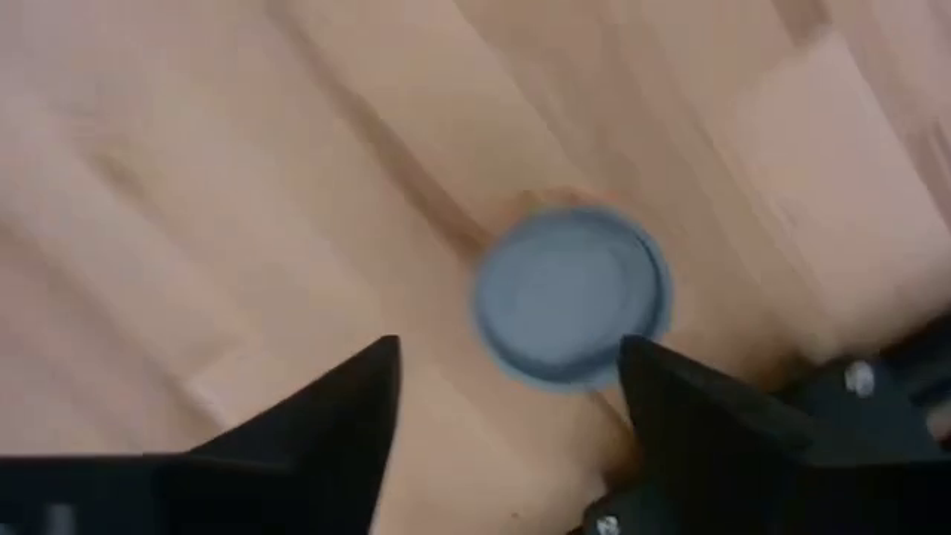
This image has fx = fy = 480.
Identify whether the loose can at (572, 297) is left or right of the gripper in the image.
Right.
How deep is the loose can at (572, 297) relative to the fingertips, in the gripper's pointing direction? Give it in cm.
5.2 cm.
